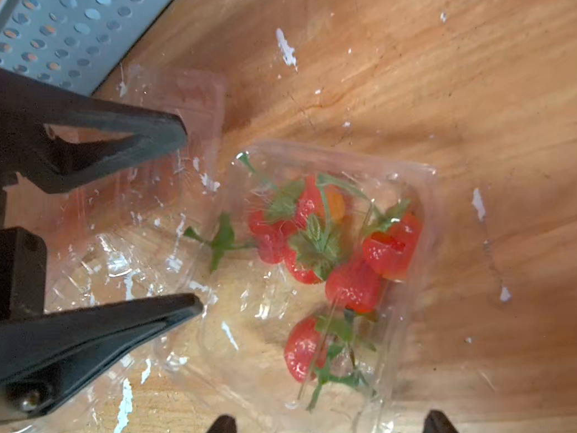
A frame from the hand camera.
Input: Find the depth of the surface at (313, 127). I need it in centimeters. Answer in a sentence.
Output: The estimated depth of the surface at (313, 127) from the camera is 19.6 centimeters.
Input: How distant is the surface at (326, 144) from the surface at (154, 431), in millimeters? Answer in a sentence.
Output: The vector from the surface at (154, 431) to the surface at (326, 144) has a length of 194 millimeters.
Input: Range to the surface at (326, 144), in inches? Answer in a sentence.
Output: Looking through the camera, the surface at (326, 144) is about 7.4 inches away.
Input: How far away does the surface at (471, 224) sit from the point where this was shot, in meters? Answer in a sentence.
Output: The surface at (471, 224) appears at a camera distance of 0.140 meters.
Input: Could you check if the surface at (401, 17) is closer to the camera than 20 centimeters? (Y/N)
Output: Y
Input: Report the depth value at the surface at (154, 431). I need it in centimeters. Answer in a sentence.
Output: The surface at (154, 431) lies at roughly 24.0 centimeters from the camera.
